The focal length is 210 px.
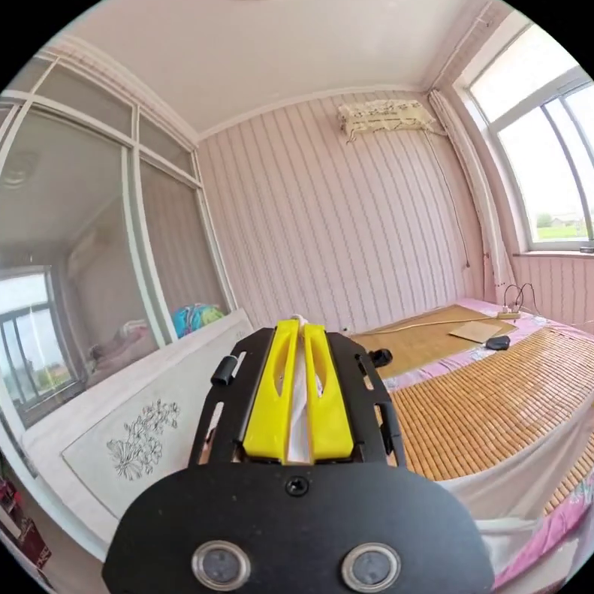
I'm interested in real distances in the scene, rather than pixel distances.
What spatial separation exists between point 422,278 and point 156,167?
2.711 meters

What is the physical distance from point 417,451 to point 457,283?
2.029 m

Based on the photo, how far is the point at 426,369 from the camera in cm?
104.5

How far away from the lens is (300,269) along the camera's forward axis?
83.11 inches

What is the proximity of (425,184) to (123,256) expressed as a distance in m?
2.709

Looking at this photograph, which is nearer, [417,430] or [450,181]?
[417,430]

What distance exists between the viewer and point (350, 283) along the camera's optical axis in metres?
2.069

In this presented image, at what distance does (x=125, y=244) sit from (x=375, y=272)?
2084 millimetres

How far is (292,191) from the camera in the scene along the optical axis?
2036 millimetres

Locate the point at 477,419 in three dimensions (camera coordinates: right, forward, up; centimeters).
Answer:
(71.6, 55.4, -46.2)

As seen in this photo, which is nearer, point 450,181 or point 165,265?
point 165,265

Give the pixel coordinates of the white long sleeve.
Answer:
[516, 479]

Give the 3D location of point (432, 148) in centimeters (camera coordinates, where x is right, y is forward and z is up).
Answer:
(149.6, 178.8, 174.6)

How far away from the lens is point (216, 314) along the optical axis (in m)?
1.782

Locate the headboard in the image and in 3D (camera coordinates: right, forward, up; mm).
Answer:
[138, 441], at (-641, 570, -545)

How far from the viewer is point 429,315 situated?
1877 mm

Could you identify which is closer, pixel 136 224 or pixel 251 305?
pixel 136 224

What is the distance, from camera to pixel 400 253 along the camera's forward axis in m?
1.976

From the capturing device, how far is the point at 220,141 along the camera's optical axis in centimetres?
203.4
